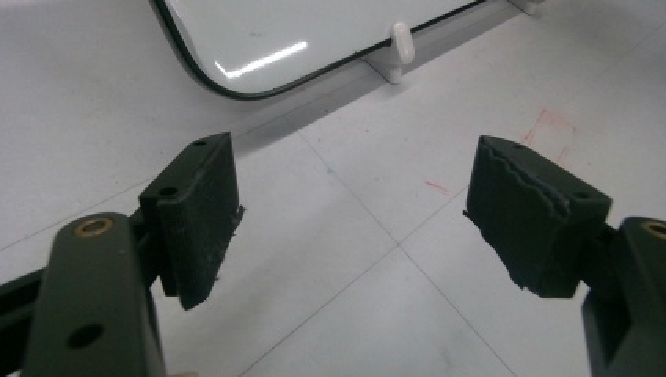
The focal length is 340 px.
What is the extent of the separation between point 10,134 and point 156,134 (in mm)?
62

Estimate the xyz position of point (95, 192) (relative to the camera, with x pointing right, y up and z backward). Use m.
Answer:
(-0.105, -0.002, -0.149)

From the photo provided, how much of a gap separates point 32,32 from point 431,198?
23.5 centimetres

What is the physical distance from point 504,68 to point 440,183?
0.403ft

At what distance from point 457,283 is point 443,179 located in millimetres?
56

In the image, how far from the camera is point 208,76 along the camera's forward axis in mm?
140

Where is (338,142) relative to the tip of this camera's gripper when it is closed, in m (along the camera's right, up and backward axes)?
(-0.002, 0.021, -0.077)

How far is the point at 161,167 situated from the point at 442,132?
6.05 inches

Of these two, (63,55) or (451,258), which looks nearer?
(451,258)

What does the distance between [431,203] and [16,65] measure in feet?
0.74

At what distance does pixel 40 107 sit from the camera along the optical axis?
16.5 centimetres

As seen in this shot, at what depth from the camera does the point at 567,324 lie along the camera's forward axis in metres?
0.16

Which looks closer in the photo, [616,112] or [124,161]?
[124,161]

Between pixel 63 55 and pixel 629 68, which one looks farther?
pixel 629 68

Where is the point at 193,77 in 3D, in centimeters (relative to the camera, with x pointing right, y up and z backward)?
(-5.8, 4.6, -14.1)

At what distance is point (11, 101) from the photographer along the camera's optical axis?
0.538ft

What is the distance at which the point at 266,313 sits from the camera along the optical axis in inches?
5.36

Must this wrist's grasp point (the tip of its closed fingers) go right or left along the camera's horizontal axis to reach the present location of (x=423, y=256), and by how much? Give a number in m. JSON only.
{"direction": "right", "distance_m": 0.038}

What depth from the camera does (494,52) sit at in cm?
25.1

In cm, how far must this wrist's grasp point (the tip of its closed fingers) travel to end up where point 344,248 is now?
5.8

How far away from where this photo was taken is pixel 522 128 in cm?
21.7

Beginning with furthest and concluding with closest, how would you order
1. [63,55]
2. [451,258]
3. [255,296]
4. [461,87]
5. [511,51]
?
[511,51] > [461,87] > [63,55] > [451,258] > [255,296]

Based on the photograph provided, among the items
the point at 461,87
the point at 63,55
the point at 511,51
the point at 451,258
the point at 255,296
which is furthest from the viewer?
the point at 511,51

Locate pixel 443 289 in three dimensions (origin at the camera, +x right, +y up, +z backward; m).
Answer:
(0.050, -0.046, -0.154)

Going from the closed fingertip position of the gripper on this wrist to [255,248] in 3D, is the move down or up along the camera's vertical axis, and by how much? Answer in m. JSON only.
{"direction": "down", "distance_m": 0.031}

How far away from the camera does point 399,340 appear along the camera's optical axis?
0.458 feet

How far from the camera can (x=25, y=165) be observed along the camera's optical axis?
0.15 metres
